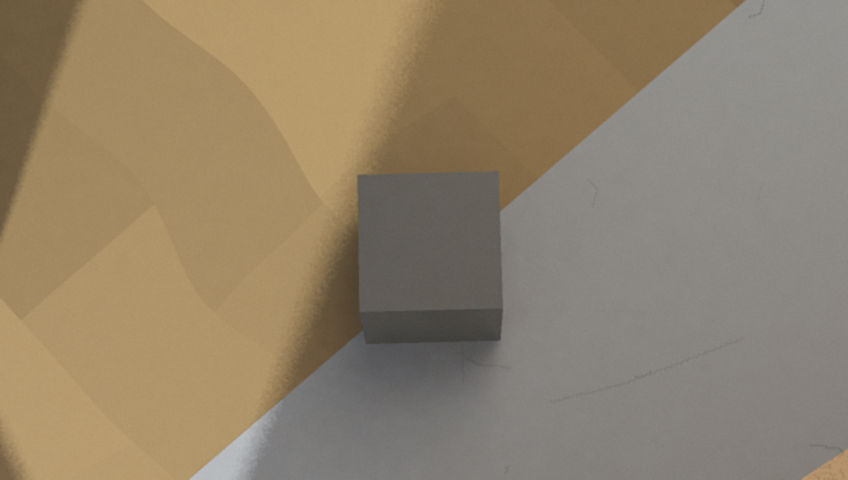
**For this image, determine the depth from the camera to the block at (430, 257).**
roughly 612 mm

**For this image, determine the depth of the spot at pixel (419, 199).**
roughly 617 mm

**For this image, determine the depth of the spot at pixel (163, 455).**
roughly 639 mm

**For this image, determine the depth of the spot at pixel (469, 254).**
roughly 612 mm

